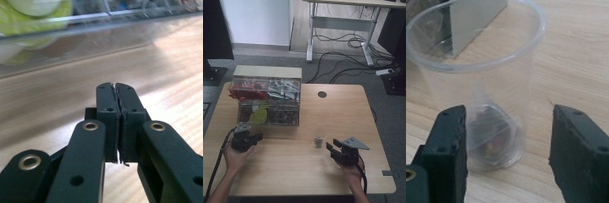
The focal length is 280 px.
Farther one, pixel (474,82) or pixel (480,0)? Pixel (480,0)
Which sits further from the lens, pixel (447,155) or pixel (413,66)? Pixel (413,66)
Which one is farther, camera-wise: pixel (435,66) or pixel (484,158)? Pixel (484,158)
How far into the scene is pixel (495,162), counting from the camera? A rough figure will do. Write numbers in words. Eighteen centimetres
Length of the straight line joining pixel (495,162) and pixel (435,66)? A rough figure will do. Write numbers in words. Eight centimetres
